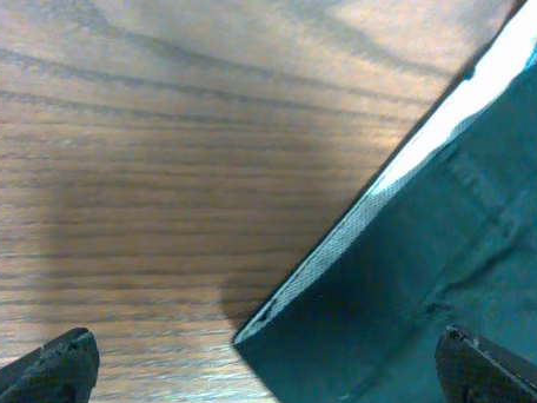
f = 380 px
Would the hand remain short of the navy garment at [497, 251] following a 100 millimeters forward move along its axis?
nope
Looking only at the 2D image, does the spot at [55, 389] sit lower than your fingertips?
yep
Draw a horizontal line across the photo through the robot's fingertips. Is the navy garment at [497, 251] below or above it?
above
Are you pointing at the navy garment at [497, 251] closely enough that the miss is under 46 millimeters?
nope
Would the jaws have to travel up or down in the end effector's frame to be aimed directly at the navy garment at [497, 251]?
down
